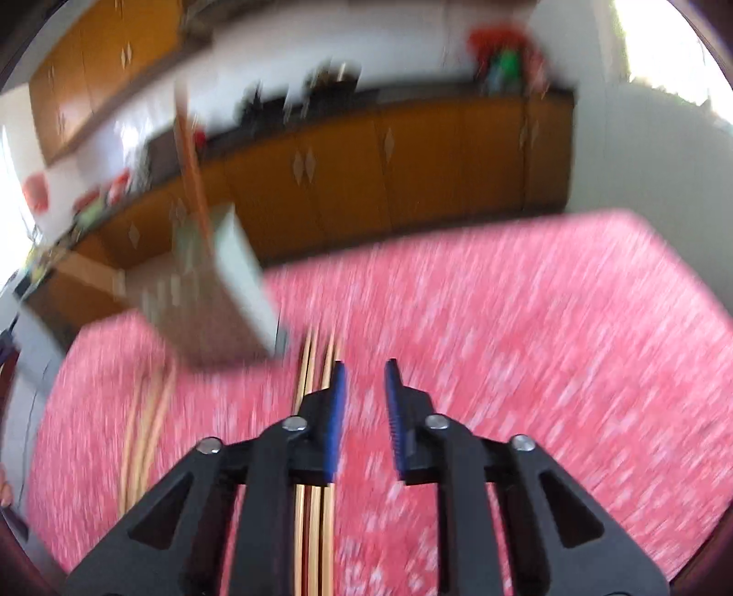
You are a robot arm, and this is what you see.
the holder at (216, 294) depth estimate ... 20.2 cm
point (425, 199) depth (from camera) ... 139.8 cm
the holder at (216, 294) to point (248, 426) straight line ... 12.4 cm
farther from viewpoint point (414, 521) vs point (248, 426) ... Point (248, 426)
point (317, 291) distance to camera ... 35.3 cm
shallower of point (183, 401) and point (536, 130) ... Point (183, 401)
